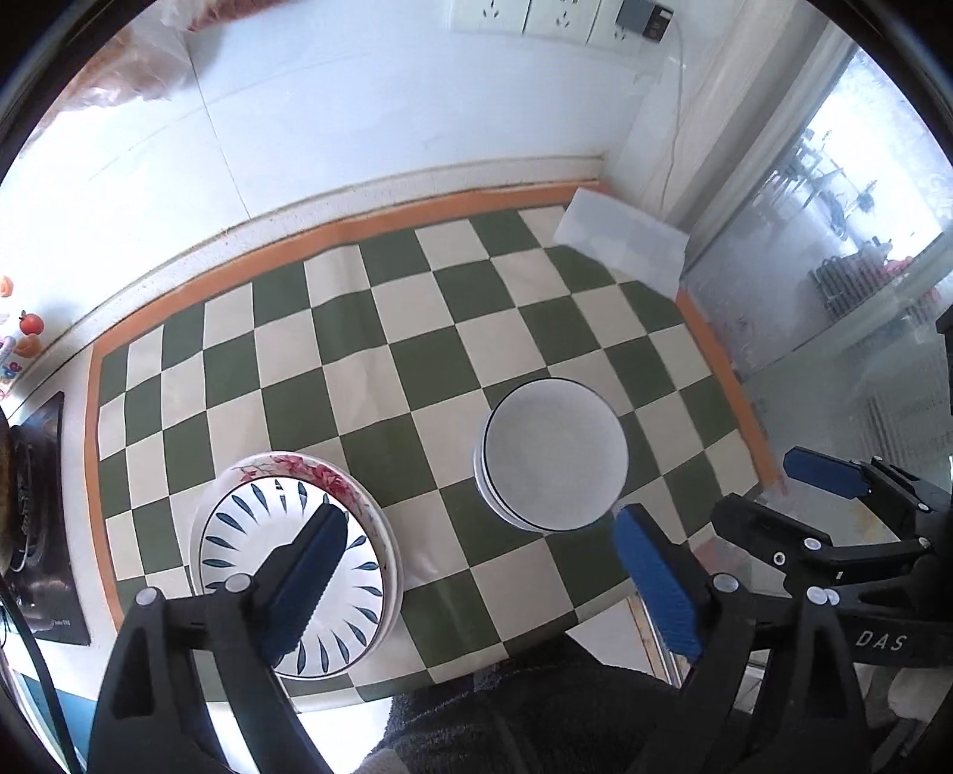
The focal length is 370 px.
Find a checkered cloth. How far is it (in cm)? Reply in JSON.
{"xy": [372, 356], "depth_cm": 35.7}
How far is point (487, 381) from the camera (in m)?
0.36
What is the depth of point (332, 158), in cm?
33.1
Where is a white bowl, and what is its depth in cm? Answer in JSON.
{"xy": [551, 428], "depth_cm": 27.0}
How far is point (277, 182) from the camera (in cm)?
32.3
